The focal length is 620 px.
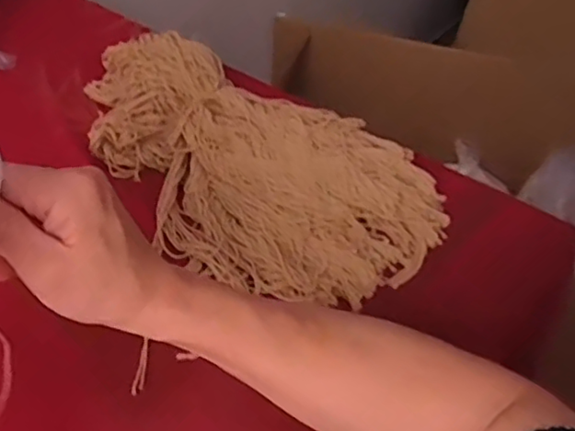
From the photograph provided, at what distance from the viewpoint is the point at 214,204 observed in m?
0.578

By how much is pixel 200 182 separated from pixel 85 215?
0.299 metres

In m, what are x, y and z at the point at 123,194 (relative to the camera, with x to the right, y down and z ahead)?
(-0.162, -0.021, 0.602)

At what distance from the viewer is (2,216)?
0.293 metres

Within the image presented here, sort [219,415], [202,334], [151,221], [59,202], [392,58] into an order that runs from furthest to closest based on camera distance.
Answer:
[392,58] → [151,221] → [219,415] → [202,334] → [59,202]

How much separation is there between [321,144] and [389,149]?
0.064 m

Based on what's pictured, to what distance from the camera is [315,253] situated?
52.9 centimetres

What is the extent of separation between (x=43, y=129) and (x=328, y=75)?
0.720m

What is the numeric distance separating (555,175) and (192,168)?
359 mm

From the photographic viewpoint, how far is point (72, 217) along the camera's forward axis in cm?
29.4

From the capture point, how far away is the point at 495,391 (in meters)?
0.369

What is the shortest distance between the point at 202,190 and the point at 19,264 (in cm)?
30.5

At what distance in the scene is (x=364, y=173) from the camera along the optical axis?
0.589m

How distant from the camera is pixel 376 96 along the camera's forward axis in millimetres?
1275

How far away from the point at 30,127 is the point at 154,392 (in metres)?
0.371

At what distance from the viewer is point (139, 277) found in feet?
1.030

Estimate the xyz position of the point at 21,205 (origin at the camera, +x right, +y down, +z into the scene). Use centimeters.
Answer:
(-13.1, -0.5, 29.6)

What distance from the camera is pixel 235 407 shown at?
43.4 cm

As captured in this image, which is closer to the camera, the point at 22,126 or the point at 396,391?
the point at 396,391

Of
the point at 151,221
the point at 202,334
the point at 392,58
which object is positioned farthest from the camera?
the point at 392,58

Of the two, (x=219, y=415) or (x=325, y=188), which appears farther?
(x=325, y=188)

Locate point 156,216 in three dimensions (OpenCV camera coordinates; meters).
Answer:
(-0.124, 0.001, 0.583)

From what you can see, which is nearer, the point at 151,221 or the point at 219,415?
the point at 219,415
